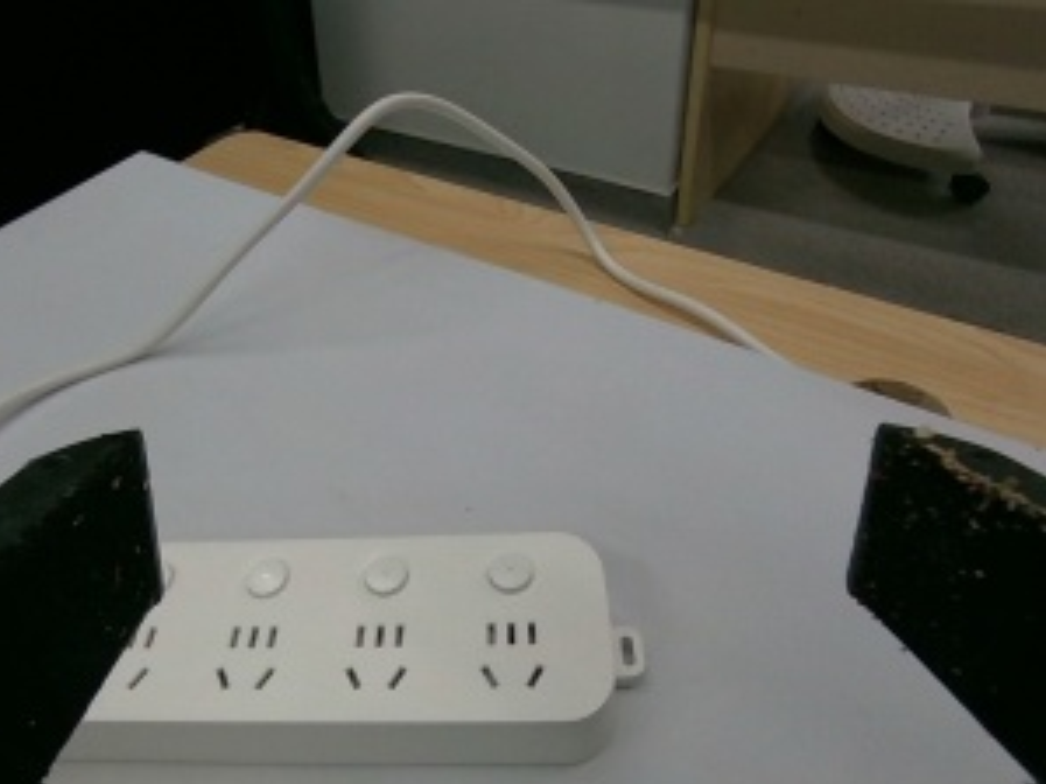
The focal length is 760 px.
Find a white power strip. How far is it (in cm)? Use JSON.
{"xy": [407, 649], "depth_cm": 23.9}
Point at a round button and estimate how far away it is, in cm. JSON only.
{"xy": [509, 572], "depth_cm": 25.3}
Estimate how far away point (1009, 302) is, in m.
1.356
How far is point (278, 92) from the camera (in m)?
1.193
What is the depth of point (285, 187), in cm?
58.7
